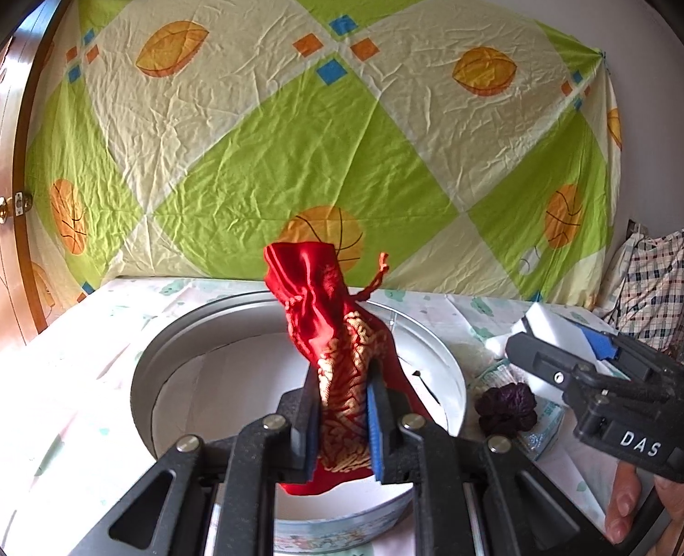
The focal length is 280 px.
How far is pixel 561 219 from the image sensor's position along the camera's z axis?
0.498m

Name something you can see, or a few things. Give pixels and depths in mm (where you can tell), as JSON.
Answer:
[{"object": "round metal tin", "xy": [167, 350], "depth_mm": 223}, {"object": "dark purple scrunchie", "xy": [506, 407], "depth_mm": 197}, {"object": "red drawstring pouch", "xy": [333, 341], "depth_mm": 102}, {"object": "checked bag", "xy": [651, 285]}]

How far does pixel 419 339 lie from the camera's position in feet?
0.908

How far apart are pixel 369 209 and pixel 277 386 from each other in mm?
313

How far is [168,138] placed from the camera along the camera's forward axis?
366 millimetres

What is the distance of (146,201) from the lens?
40.0 centimetres

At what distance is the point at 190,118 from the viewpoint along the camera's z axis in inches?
14.20

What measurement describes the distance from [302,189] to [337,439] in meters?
0.399

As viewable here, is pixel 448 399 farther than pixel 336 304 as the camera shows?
Yes

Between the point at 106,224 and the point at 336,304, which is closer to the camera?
the point at 336,304

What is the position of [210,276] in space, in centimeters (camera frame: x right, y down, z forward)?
(-24.5, -0.6, 48.7)

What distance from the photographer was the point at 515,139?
16.62 inches

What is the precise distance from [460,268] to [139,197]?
0.634 m

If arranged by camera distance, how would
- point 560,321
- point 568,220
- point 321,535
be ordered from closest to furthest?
point 321,535 < point 560,321 < point 568,220

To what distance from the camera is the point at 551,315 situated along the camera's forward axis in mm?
137

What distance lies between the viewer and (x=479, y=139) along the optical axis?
1.375 ft

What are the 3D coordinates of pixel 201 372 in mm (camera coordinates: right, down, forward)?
(-147, 96, 257)

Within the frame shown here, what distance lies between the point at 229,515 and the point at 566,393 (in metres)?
0.140
